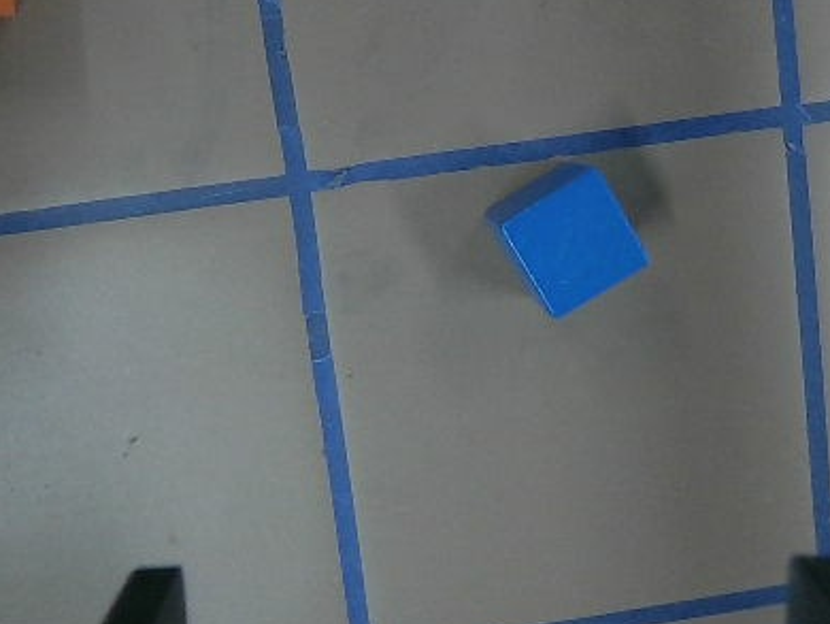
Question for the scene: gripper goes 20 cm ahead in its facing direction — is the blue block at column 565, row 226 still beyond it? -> yes
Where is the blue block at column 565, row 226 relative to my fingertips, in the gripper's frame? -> 54 mm right, then 28 mm up, then 265 mm forward
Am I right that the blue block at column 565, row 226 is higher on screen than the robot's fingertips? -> yes
